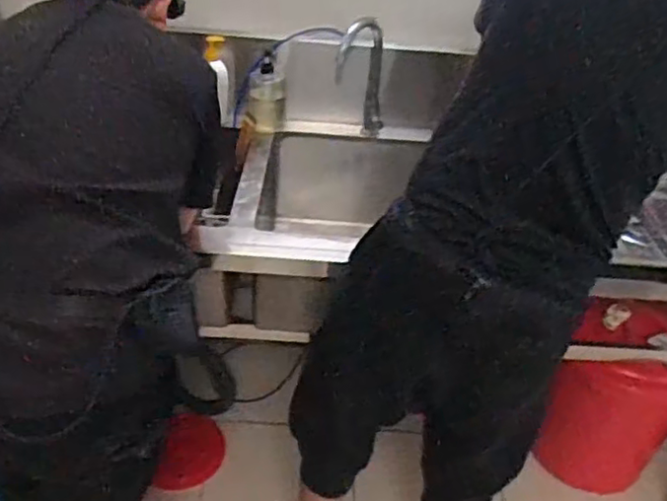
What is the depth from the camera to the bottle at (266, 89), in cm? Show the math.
Edge pixels: (271, 54), (264, 134)
Actual size across the line of sight ≈ 20.5 cm
Apparent size = √((271 - 264)² + (134 - 54)²) = 80 px
Focal length ≈ 650 px
Distance = focal length · actual size / apparent size = 650 · 20.5 / 80 = 166.6 cm
